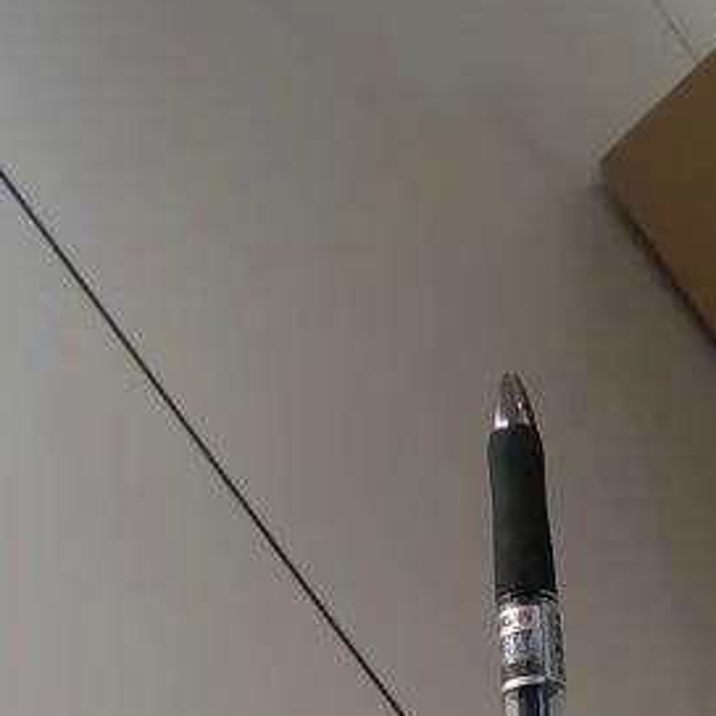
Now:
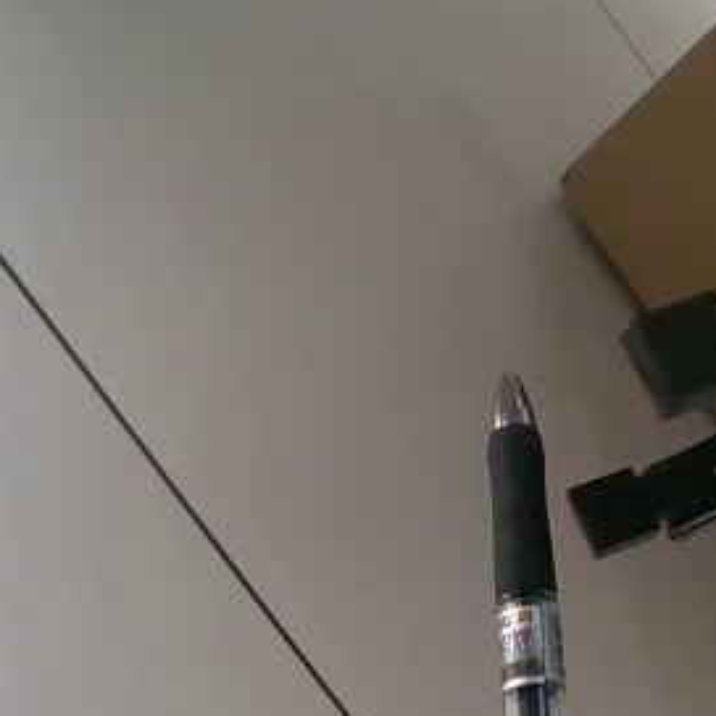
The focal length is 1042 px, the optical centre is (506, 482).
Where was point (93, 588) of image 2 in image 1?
[138, 564]
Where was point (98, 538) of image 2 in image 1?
[143, 515]
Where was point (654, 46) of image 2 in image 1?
[697, 27]
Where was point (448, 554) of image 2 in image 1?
[486, 535]
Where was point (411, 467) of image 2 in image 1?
[450, 449]
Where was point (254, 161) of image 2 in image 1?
[296, 144]
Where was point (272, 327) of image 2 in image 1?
[313, 309]
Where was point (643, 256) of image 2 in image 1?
[683, 239]
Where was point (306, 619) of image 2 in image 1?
[345, 598]
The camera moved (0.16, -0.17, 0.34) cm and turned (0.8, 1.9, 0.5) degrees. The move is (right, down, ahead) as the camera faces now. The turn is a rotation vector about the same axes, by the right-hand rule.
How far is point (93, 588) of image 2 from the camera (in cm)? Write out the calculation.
Same point in image 1: (138, 564)
Lens distortion: small
Corrected for the turn = (138, 564) rotated by (-0.8, -1.9, -0.5) degrees = (99, 583)
Disparity in x = 99 - 93 = 6 px, too small to triangulate
Estimated depth: about 55.7 cm
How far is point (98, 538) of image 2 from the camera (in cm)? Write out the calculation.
Same point in image 1: (143, 515)
Lens distortion: small
Corrected for the turn = (143, 515) rotated by (-0.8, -1.9, -0.5) degrees = (104, 533)
Disparity in x = 104 - 98 = 6 px, too small to triangulate
Estimated depth: about 57.0 cm
